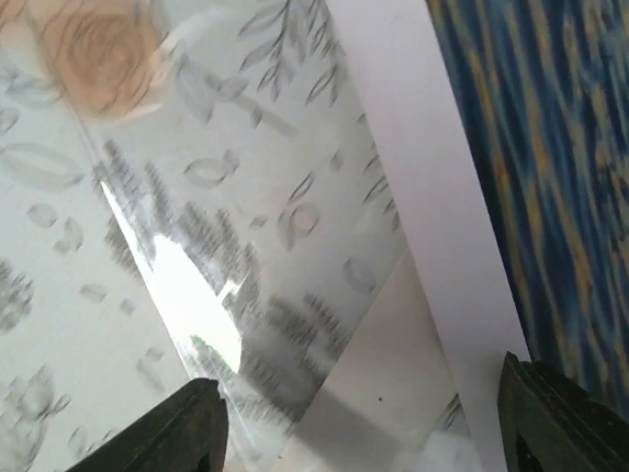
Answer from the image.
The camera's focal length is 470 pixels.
Is pixel (206, 463) in excess of 4.7 centimetres from the lens? Answer yes or no.
yes

Need the farther of pixel (18, 220) and pixel (538, 333) from the camera.
pixel (18, 220)

distance camera pixel (451, 418)
In centimeters, please.
9.8

Not the pixel distance, the real one: how far is pixel (18, 220) from pixel (451, 418) (centimeters)?
10.9

Given 20 centimetres, is pixel (205, 12) nearer the camera than that? Answer yes or no.
yes

Give me the depth of pixel (284, 67). In centimeters, please.
9.5

How far away from the viewer does pixel (149, 38) sit (centimeters)?
10.1

Please give distance of pixel (284, 67) from pixel (205, 12). In centimeters, please.
2.0

